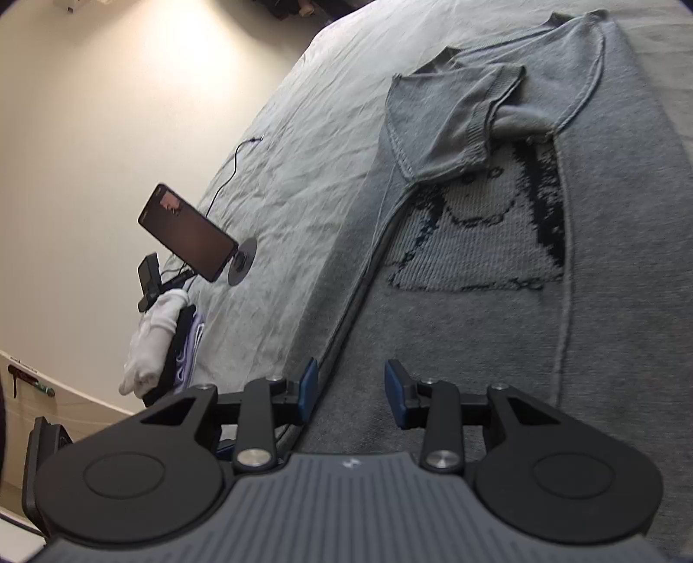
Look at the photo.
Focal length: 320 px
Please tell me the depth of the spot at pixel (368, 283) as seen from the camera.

245 mm

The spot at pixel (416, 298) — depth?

207 mm

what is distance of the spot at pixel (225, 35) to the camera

1574 mm

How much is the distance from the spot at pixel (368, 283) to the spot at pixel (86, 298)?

1602 mm

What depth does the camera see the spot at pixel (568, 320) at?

131 mm

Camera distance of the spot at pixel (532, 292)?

152 mm

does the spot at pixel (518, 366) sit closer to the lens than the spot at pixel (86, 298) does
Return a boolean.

true

